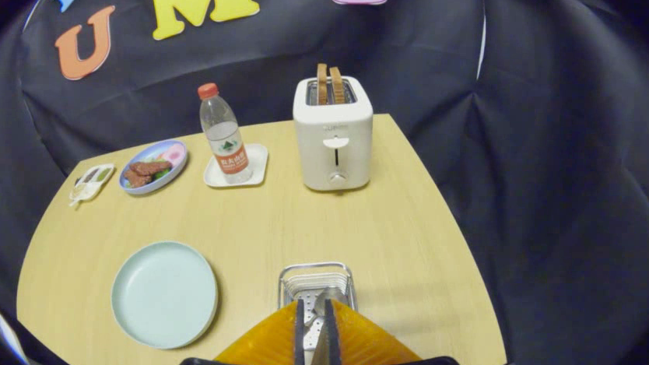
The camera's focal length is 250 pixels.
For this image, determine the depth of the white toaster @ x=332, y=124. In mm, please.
approximately 348 millimeters
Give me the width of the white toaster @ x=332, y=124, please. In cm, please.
approximately 11.2 centimeters
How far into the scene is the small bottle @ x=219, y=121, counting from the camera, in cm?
approximately 38.7 centimeters
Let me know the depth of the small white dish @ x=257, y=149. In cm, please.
approximately 57.6 centimeters
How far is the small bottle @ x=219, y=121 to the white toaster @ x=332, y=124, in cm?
approximately 19.6 centimeters
